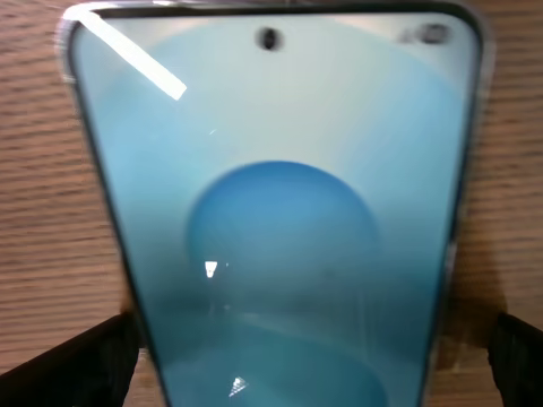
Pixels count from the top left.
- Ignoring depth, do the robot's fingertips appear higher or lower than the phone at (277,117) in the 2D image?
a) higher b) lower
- b) lower
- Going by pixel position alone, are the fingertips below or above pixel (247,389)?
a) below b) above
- b) above
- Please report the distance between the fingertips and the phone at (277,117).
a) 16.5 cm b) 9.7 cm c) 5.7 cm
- c) 5.7 cm
